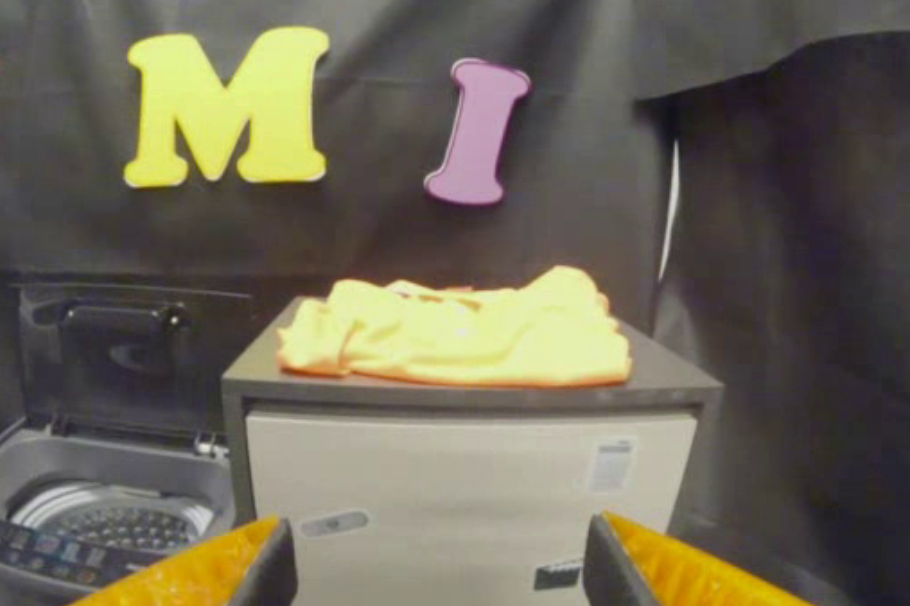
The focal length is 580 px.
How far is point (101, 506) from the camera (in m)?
0.611
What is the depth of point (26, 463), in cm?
59.4
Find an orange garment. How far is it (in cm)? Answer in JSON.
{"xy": [528, 334], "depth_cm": 45.1}
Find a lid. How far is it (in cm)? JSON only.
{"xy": [128, 348], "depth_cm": 64.6}
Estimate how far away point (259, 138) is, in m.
0.902
